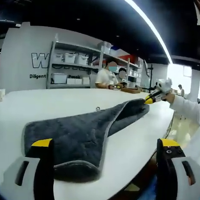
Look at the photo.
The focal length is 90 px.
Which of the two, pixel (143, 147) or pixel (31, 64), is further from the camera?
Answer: pixel (31, 64)
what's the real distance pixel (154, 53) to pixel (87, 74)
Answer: 405.2 cm
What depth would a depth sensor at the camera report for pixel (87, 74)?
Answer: 325.9 cm
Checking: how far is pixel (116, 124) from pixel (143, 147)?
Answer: 14.3 cm
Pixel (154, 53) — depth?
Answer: 396.6 cm
